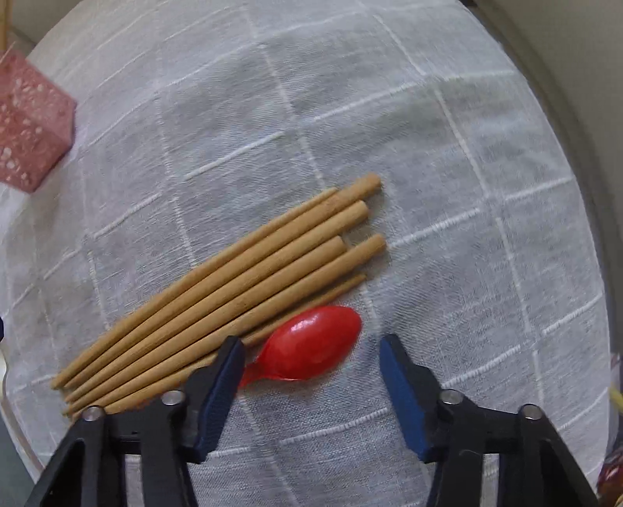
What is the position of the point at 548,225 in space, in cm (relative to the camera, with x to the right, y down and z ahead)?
(12.0, -1.9, 11.2)

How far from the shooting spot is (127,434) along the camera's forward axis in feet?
0.161

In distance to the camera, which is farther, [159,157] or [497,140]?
[159,157]

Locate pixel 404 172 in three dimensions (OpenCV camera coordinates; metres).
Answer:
(0.042, -0.041, 0.122)

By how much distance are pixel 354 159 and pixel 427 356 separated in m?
0.095

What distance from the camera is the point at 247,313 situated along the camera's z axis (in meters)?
0.121

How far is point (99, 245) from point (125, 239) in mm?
24

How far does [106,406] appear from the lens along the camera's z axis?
0.129 metres

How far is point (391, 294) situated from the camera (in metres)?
0.121

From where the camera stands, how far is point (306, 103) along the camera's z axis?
12.9 cm

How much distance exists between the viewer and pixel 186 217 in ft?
0.438

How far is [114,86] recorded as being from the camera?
153 millimetres

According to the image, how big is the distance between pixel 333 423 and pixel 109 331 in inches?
5.11

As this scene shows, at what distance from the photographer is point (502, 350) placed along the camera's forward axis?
0.113m

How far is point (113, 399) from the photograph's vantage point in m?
0.128

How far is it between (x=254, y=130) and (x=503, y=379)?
0.572ft

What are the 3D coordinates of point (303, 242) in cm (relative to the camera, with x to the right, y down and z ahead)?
(-0.4, -0.8, 12.0)

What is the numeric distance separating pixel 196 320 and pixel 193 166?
0.077 m

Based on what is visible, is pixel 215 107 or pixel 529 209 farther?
pixel 215 107

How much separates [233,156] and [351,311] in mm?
91
